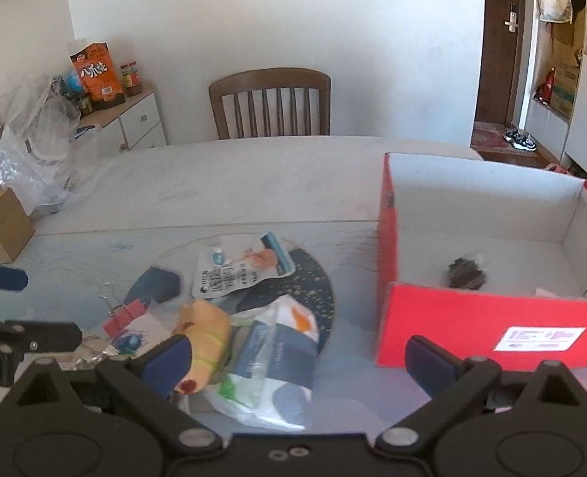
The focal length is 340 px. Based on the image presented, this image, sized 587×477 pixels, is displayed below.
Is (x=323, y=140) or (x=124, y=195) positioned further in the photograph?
(x=323, y=140)

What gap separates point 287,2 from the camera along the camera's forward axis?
1.028 m

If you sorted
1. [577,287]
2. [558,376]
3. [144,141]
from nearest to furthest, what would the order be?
1. [558,376]
2. [577,287]
3. [144,141]

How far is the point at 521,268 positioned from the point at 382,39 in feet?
3.483

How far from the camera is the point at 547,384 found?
67 mm

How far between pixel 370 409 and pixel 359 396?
15 millimetres

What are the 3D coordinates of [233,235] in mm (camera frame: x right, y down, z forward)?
(-81, -4, 461)

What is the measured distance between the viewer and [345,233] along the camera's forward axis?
44.5 centimetres

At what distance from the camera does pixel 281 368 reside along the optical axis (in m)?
0.251

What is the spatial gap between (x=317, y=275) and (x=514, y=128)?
3136mm

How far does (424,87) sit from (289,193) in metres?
0.989

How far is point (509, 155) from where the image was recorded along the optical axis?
2.298m

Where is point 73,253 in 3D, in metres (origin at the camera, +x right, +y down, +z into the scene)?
(-0.347, 0.019, 0.462)

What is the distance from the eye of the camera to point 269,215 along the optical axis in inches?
19.31

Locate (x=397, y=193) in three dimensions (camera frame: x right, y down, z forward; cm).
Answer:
(12.7, -5.6, 40.6)

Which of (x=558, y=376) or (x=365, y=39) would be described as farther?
(x=365, y=39)

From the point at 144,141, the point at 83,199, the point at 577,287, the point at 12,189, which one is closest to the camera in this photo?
the point at 577,287

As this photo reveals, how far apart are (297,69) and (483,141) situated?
2.062 m

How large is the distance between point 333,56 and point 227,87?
1.357ft

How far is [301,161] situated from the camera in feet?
2.011

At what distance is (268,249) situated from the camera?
1.318ft

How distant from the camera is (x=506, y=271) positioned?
0.361 metres

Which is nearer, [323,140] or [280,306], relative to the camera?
[280,306]
